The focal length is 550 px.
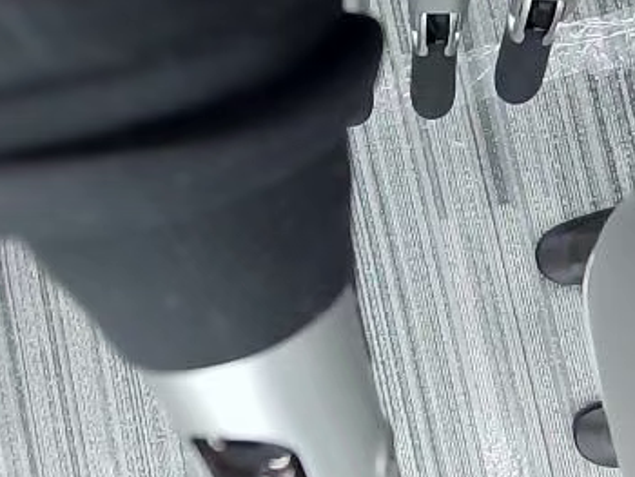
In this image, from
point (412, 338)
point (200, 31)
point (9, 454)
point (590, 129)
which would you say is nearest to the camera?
point (200, 31)

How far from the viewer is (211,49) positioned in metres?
0.042

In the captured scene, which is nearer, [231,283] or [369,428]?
[231,283]

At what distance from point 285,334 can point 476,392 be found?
0.586 m

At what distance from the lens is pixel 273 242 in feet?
0.175

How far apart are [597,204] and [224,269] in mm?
562

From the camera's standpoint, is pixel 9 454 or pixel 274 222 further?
pixel 9 454

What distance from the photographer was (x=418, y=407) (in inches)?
24.41

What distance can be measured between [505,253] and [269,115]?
1.851ft

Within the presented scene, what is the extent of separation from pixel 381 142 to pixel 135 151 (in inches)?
23.21

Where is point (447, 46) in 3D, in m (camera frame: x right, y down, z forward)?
(0.038, -0.057, 0.157)

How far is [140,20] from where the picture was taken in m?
0.040

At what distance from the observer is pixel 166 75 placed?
42 mm

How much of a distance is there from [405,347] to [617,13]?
418mm

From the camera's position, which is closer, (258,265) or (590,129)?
(258,265)

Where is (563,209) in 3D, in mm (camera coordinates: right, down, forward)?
(254, -30, 545)

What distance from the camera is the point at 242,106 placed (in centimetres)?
4.5

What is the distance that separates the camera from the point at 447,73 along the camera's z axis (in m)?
0.173

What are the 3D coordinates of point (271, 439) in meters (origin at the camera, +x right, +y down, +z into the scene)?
(-0.005, 0.023, 0.066)

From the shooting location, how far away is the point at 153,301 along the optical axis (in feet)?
0.170

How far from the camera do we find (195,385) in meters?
0.057

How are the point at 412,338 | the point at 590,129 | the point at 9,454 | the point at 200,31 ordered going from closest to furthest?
the point at 200,31, the point at 590,129, the point at 412,338, the point at 9,454

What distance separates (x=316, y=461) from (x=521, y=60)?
14.4 centimetres
